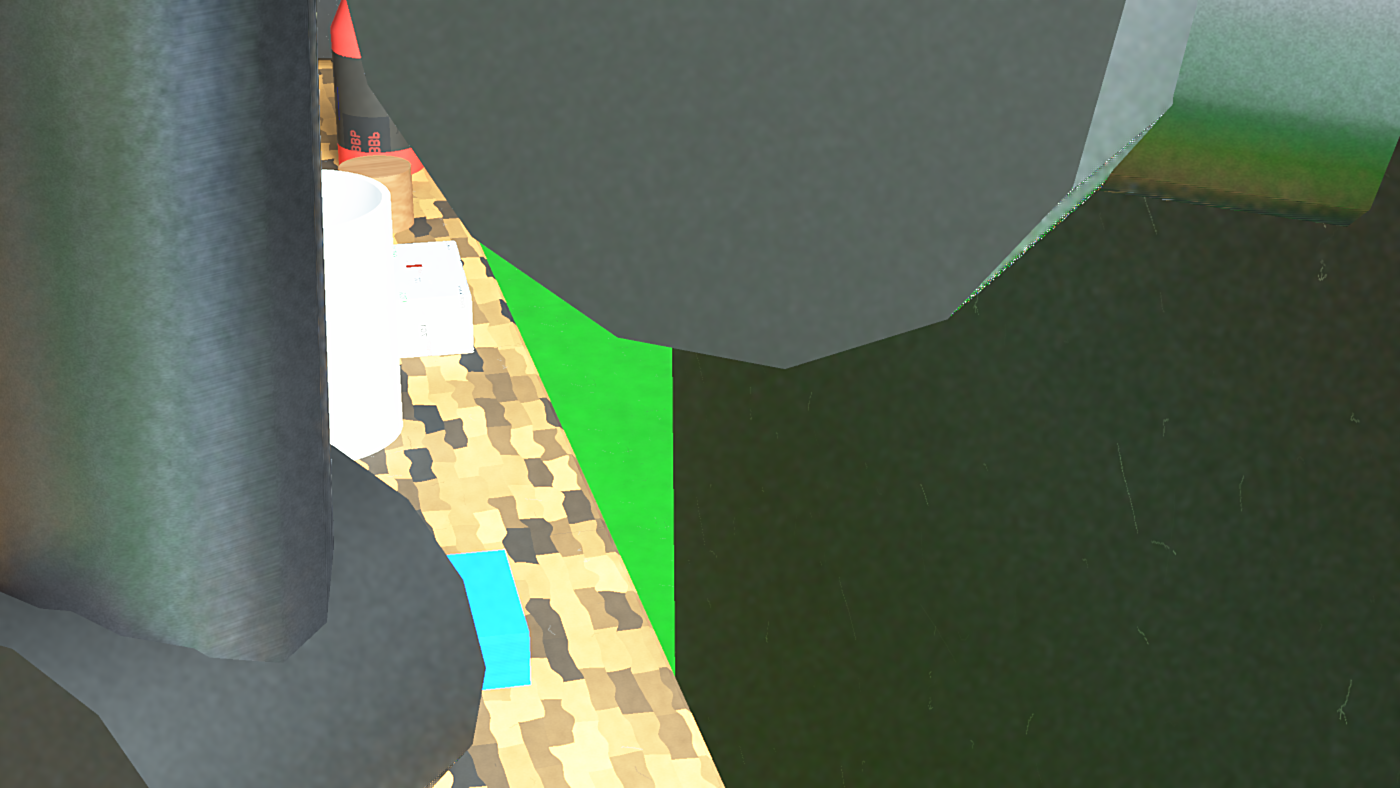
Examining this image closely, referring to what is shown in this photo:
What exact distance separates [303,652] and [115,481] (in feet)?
0.223

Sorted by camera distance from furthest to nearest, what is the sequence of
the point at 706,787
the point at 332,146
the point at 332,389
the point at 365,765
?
the point at 332,146 > the point at 332,389 > the point at 706,787 > the point at 365,765

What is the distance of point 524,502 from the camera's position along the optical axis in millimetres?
1024

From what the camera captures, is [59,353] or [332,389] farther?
[332,389]

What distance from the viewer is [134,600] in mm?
560

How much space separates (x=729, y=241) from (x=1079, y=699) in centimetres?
86.8

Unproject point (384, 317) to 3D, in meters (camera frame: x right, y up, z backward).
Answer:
(-0.129, 0.031, -1.055)

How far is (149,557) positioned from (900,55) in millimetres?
302

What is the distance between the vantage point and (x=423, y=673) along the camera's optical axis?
2.042 feet

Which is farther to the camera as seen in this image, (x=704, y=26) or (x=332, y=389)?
(x=332, y=389)

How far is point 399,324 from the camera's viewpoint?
45.41 inches

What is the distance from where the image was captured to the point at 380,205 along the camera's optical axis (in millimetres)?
1044

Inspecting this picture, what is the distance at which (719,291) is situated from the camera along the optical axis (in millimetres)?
325

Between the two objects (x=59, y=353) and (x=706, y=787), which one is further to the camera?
(x=706, y=787)

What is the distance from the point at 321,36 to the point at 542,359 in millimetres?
1864

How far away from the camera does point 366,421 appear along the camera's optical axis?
1060mm

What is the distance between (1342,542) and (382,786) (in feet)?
1.323

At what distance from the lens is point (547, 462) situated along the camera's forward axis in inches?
41.67

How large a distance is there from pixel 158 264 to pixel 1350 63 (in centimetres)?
28.6

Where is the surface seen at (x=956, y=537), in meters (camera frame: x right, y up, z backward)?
(0.131, -0.073, -1.316)

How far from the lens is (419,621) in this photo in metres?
0.622

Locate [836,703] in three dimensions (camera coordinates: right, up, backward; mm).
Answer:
(84, -191, -1590)

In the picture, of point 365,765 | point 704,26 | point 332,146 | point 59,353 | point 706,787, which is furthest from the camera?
point 332,146
